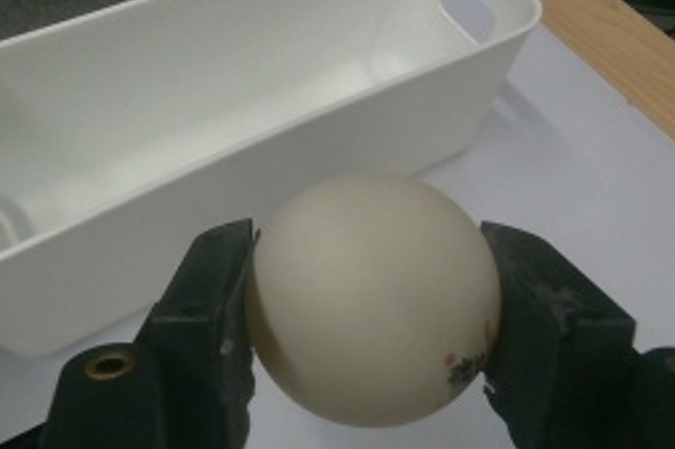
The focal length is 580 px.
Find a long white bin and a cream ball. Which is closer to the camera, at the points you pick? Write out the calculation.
Long white bin: pixel (184, 91), depth: about 29.9 cm
Cream ball: pixel (370, 301), depth: about 6.9 cm
Comparison: 6.9 < 29.9
Answer: cream ball
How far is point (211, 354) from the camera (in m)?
0.062
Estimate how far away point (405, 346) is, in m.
0.068
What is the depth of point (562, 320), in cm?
6.5
